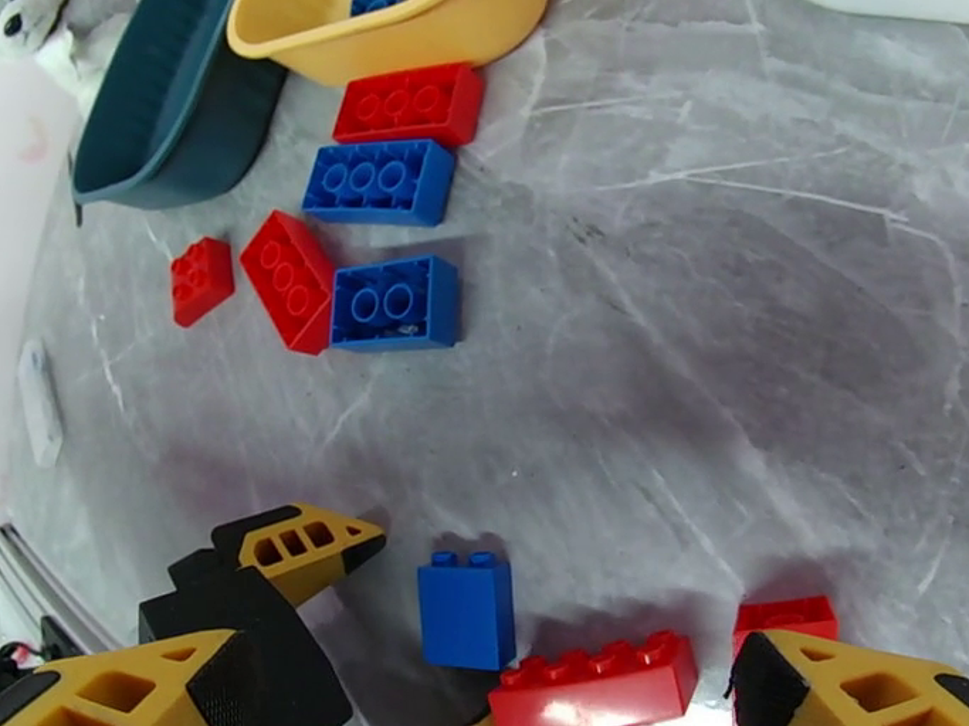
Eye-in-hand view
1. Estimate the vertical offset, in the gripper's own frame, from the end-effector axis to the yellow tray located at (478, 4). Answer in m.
up: 0.120
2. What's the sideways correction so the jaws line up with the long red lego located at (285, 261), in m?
left: 0.095
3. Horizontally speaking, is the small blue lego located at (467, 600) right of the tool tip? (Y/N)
N.
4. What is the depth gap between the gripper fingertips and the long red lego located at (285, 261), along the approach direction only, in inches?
7.6
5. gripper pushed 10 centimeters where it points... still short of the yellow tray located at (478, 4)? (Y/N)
Y.
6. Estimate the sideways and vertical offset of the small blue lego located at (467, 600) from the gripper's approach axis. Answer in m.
left: 0.011; down: 0.079
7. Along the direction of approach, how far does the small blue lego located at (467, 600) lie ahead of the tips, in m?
0.085
